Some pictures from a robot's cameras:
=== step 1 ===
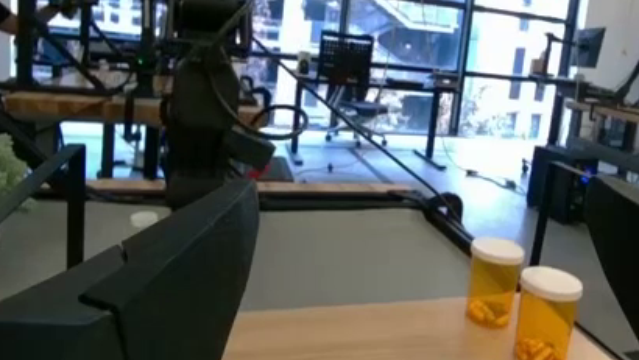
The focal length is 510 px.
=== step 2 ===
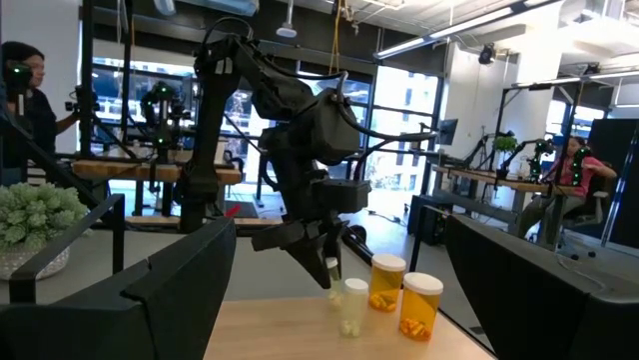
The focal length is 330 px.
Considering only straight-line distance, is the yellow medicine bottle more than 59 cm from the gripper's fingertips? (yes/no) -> no
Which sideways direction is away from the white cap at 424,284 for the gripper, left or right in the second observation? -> left
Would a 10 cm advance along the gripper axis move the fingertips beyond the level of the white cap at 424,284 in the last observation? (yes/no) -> no
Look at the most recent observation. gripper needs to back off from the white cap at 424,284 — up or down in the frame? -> up
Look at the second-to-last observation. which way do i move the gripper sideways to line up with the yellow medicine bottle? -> right
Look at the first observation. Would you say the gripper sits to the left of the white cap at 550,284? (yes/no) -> yes
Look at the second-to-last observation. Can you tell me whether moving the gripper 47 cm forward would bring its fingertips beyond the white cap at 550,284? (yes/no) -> yes
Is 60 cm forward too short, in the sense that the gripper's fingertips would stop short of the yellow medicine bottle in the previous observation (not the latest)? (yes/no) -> no
